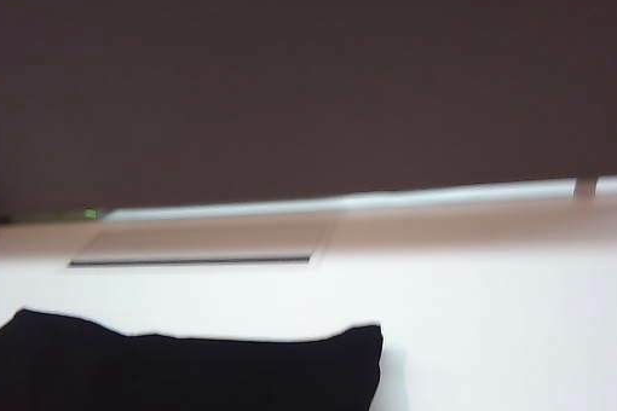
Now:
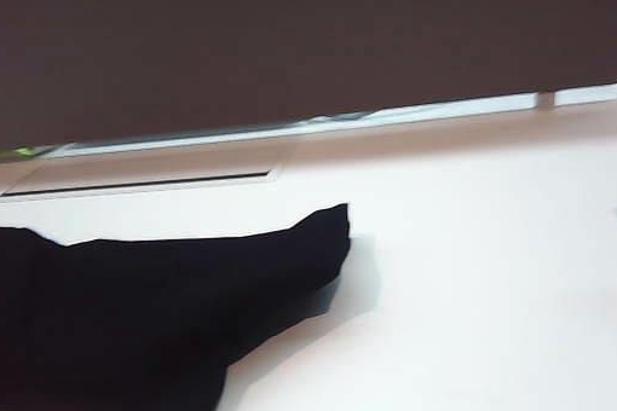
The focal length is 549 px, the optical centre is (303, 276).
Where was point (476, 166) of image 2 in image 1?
[509, 268]
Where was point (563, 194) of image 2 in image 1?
[592, 314]
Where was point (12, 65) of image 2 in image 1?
[79, 143]
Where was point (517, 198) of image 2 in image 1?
[546, 316]
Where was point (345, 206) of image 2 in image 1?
[377, 327]
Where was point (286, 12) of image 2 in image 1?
[330, 106]
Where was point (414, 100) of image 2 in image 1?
[453, 185]
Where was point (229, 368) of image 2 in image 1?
out of view
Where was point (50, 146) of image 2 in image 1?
[111, 209]
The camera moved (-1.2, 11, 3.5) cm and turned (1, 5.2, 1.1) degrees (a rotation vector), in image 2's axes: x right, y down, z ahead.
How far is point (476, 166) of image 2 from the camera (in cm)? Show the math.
Match in image 1: (509, 268)
Lens distortion: small
With the camera's turn undone = (509, 268) rotated by (-1, -5.2, -1.1) degrees = (454, 274)
Parallax in y = 274 - 166 = 108 px
Pixels from centre = 274 - 276 = -2 px
Depth = (focal length * move down - pixels from centre * move ahead) / parallax = (549 * 11 - (-2) * 3.5) / 108 = (6039 - (-7)) / 108 = 6046 / 108 = 56.0 cm
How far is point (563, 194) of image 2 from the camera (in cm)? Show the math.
Match in image 1: (592, 314)
Lens distortion: small
With the camera's turn undone = (592, 314) rotated by (-1, -5.2, -1.1) degrees = (532, 317)
Parallax in y = 317 - 194 = 123 px
Pixels from centre = 317 - 276 = 41 px
Depth = (focal length * move down - pixels from centre * move ahead) / parallax = (549 * 11 - 41 * 3.5) / 123 = (6039 - 143.5) / 123 = 5895.5 / 123 = 47.9 cm
